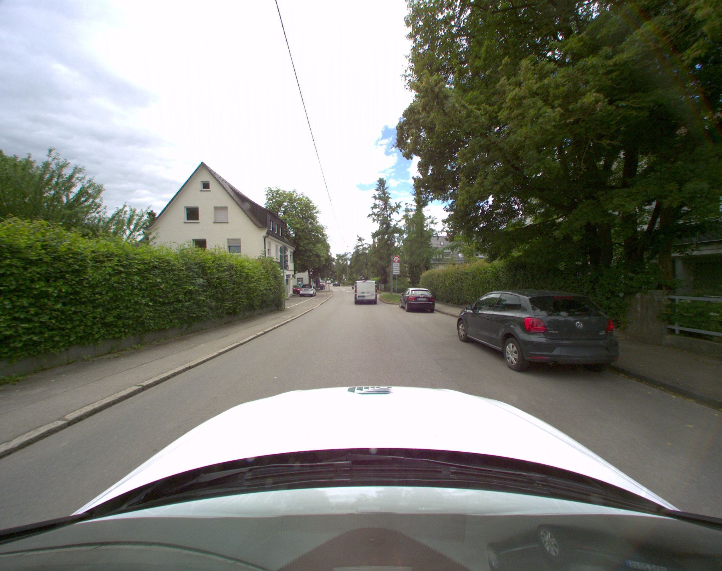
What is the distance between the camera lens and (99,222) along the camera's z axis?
14.3 m

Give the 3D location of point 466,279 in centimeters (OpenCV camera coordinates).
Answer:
(593, -24, 1591)

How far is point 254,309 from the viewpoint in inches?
526

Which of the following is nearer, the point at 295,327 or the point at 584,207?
the point at 584,207

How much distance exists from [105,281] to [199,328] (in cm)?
365

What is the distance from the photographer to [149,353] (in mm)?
6044

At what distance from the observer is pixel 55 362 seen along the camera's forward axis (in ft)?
15.9

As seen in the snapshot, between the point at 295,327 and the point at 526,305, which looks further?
the point at 295,327

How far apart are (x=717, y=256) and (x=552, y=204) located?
32.7 ft

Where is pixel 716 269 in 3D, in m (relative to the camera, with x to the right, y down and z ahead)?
(14.89, -0.62, 11.47)

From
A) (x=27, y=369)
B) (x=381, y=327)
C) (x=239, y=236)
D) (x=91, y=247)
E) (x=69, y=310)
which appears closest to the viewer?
(x=27, y=369)

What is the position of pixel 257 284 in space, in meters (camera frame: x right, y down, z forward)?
(-5.22, 0.02, 12.97)

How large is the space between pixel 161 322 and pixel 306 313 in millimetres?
9001

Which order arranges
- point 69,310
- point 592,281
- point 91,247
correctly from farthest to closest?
point 592,281 > point 91,247 > point 69,310

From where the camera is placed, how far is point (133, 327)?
6.45 meters

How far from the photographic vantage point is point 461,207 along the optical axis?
6.07 metres

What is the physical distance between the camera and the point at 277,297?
1583 centimetres

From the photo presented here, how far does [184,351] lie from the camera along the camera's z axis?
6374 mm

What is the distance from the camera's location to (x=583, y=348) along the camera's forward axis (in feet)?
14.3

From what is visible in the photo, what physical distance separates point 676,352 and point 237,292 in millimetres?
12875

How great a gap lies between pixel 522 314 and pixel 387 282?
50653 mm

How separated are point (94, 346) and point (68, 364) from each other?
1.91ft

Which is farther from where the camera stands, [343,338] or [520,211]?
[520,211]
